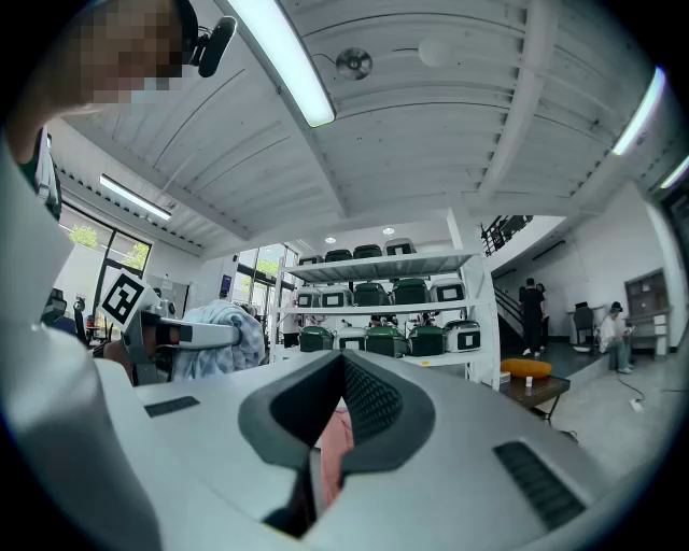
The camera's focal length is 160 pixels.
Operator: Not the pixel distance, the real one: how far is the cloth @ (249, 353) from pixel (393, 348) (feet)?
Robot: 4 ft
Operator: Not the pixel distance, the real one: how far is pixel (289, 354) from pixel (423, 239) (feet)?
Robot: 17 ft
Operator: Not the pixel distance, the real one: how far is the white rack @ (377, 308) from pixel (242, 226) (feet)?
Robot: 9 ft
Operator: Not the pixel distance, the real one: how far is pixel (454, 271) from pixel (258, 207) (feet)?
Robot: 9 ft
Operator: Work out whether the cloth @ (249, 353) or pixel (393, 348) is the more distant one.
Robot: Pixel (393, 348)
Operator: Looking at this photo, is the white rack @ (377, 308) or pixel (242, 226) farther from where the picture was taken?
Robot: Pixel (242, 226)
